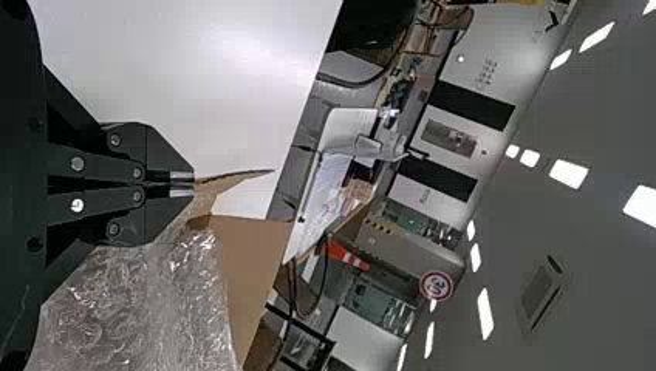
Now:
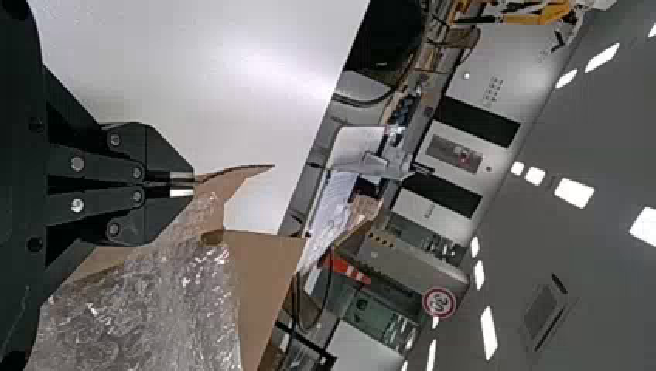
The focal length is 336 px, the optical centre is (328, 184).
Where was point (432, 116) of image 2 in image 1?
[426, 101]
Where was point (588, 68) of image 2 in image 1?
[582, 49]
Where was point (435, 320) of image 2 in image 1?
[433, 303]
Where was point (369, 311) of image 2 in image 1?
[367, 297]
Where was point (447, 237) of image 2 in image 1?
[443, 221]
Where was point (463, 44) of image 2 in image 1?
[457, 25]
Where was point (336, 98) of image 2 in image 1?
[326, 79]
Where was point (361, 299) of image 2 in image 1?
[359, 285]
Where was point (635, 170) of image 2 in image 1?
[629, 149]
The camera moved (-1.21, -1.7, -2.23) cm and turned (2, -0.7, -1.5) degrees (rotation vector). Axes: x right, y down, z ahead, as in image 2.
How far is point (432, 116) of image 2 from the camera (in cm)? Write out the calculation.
Same point in image 1: (426, 101)
Lens distortion: small
Corrected for the turn = (426, 101) rotated by (-2, 0.7, 1.5) degrees = (432, 116)
Parallax in x = 432 - 432 = 0 px, too small to triangulate
Depth ~ 941.5 cm
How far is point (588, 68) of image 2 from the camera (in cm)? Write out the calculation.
Same point in image 1: (582, 49)
Lens distortion: small
Corrected for the turn = (582, 49) rotated by (-2, 0.7, 1.5) degrees = (588, 68)
Parallax in x = 588 - 588 = 0 px, too small to triangulate
Depth ~ 659.9 cm
